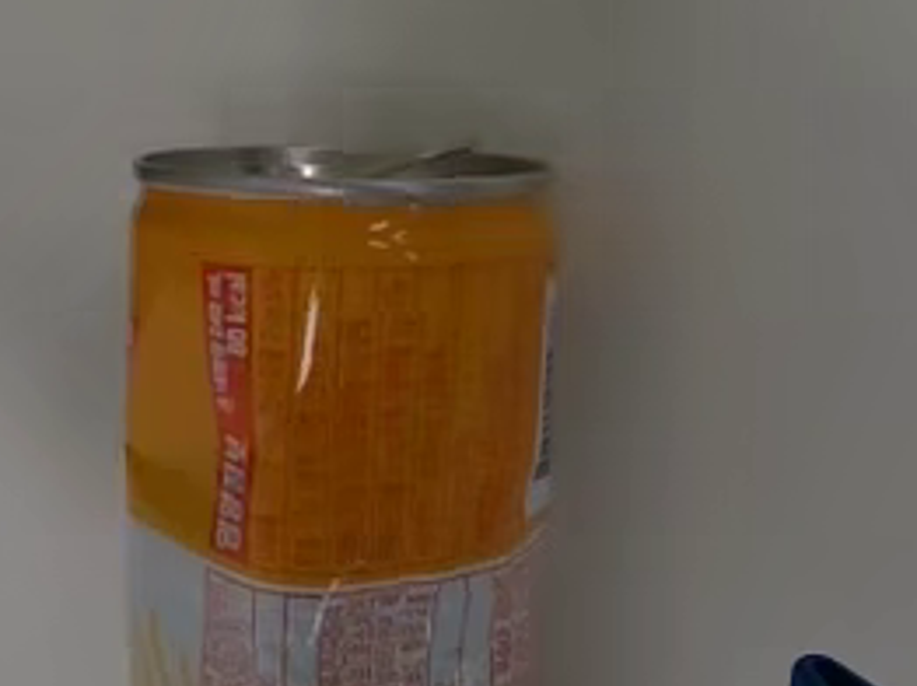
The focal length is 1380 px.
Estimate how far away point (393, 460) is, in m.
0.15
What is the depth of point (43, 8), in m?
0.22
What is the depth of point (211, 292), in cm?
15.3
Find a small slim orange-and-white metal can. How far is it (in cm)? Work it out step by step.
Pixel: (337, 663)
Edge pixels: (130, 665), (529, 678)
Apparent size = √((529 − 130)² + (678 − 665)²) = 399 px
Physical size ≈ 5.0 cm
Distance from the camera = focal length × physical size / apparent size = 1380 × 5.0 / 399 = 17.3 cm
